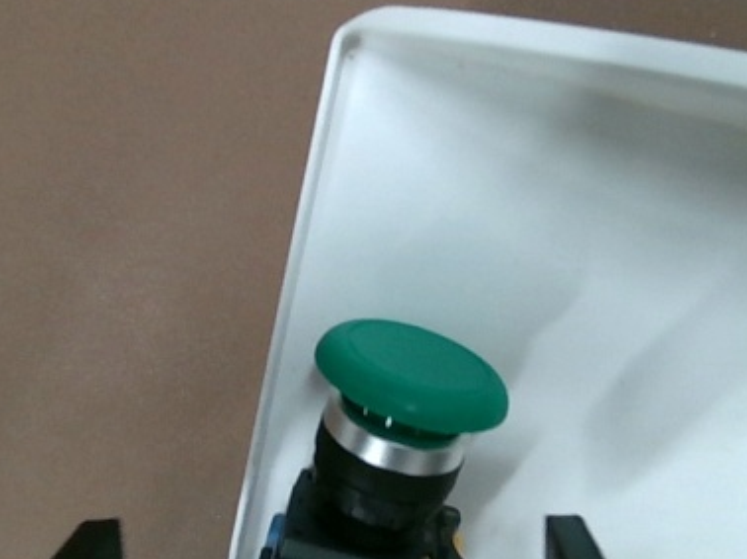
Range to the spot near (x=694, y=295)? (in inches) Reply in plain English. From the viewpoint of this photo, the spot near (x=694, y=295) is 7.5 inches away.
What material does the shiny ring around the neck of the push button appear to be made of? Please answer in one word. Metal
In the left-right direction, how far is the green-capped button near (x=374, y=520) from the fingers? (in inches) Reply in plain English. The side-to-side move that centers the gripper on the green-capped button near (x=374, y=520) is 0.3 inches right.
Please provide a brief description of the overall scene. A push button with a wide green mushroom-shaped cap, a silver collar and a black body lies in a white tray with raised edges. The tray rests on a plain brown surface. Two dark gripper tips are visible along the lower edge of the view.
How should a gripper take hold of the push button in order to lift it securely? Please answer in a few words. Grasp its black body from both sides.
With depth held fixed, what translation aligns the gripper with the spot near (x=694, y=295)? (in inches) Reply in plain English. The sideways and vertical offset from the gripper's axis to the spot near (x=694, y=295) is 3.5 inches right and 1.8 inches up.
